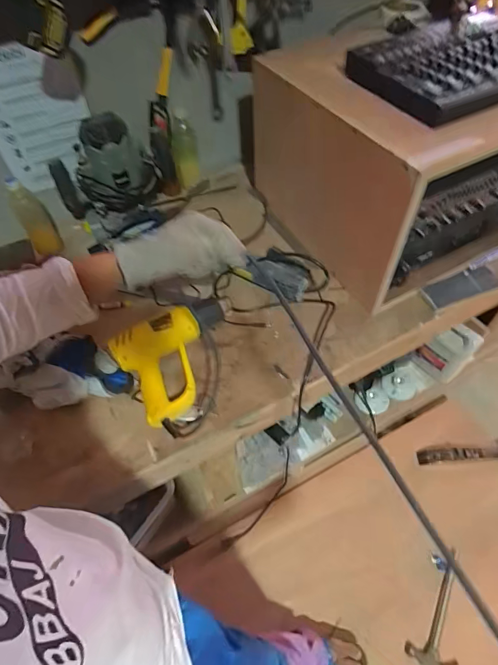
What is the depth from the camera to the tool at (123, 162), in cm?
91.6
